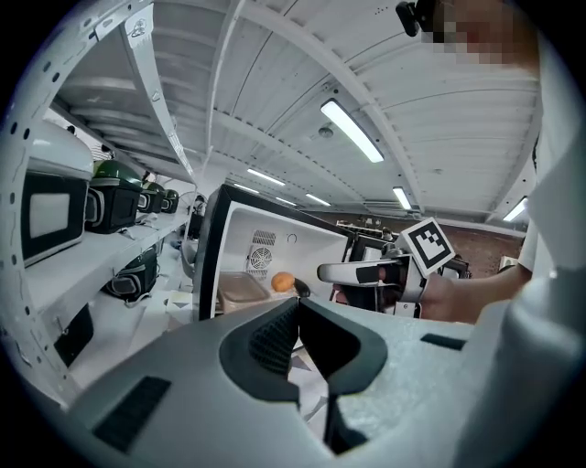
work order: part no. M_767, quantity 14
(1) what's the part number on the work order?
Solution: M_767
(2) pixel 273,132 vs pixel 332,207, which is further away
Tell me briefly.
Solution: I think pixel 332,207.
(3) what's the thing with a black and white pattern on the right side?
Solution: a square marker tag
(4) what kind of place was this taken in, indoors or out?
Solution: indoors, under a white ceiling
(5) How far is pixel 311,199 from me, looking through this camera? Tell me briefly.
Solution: 4.54 m from the camera.
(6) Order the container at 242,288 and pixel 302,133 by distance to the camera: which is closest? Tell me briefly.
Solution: It's the container at 242,288.
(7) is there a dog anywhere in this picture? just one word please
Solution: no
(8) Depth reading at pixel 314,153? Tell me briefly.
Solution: Pixel 314,153 sits about 2.69 m away.
